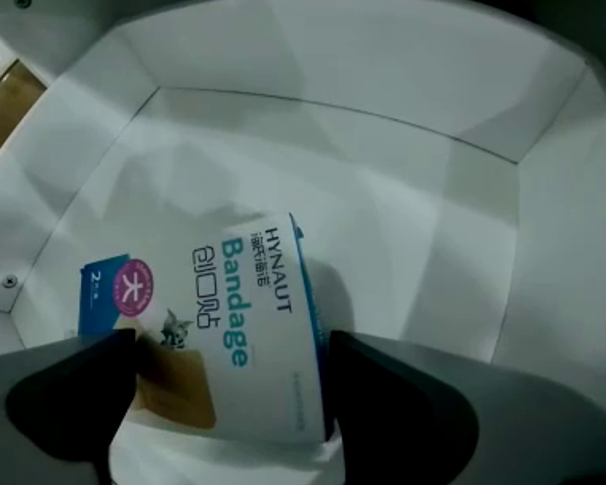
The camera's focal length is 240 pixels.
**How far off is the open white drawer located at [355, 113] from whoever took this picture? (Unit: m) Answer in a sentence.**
In this image, the depth of the open white drawer located at [355, 113] is roughly 0.155 metres.

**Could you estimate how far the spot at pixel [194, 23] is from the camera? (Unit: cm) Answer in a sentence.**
The camera sees the spot at pixel [194, 23] at a depth of 11.3 centimetres.

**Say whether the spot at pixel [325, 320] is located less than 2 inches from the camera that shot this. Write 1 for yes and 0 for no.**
0

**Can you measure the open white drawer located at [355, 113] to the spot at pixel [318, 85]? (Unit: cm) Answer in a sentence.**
The straight-line distance between the open white drawer located at [355, 113] and the spot at pixel [318, 85] is 3.1 centimetres.

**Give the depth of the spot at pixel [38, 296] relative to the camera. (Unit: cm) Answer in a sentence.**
The camera is separated from the spot at pixel [38, 296] by 11.9 centimetres.

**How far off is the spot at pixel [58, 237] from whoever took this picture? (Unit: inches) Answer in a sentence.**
From the lens, the spot at pixel [58, 237] is about 5.4 inches away.

